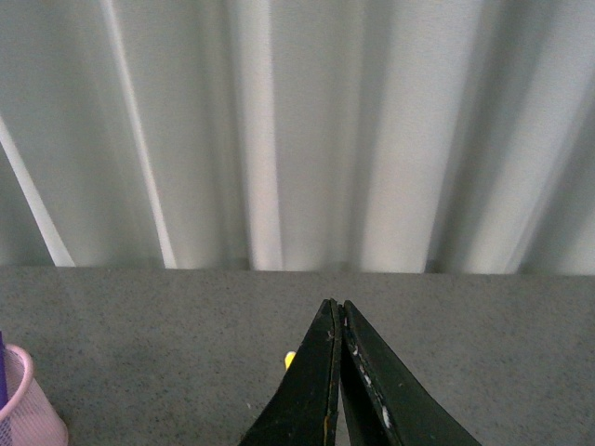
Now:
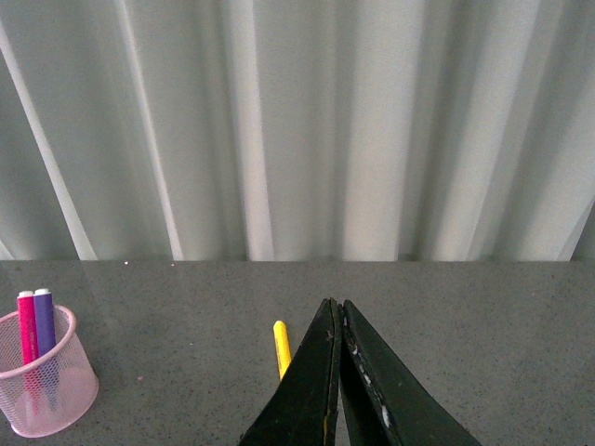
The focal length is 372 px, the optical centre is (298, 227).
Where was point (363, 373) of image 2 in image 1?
on the gripper
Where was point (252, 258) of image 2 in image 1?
[257, 267]
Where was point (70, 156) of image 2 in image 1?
[37, 145]
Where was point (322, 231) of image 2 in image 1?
[337, 237]
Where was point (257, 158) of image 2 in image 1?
[266, 152]
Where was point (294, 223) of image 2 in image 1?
[307, 228]
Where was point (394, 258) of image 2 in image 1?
[422, 270]
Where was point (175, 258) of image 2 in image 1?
[166, 266]
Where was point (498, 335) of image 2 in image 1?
[556, 373]
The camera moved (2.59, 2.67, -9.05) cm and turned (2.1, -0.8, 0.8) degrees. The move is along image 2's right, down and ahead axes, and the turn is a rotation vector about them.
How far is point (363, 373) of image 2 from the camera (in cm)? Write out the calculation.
Same point in image 1: it moves with the camera, so can't triangulate
Estimated depth ≈ 7.0 cm
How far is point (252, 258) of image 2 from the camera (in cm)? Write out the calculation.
Same point in image 1: (257, 267)
Lens distortion: small
Without the rotation = (257, 267) rotated by (-2.1, 0.8, -0.8) degrees = (263, 281)
Shift in y = 281 - 258 = 23 px
Pixels from centre = 281 - 227 = 54 px
Depth = (focal length × move down - pixels from centre × move ahead) / shift = (372 × 2.67 - 54 × (-9.05)) / 23 = (993.24 - (-488.7)) / 23 = 1481.94 / 23 = 64.4 cm
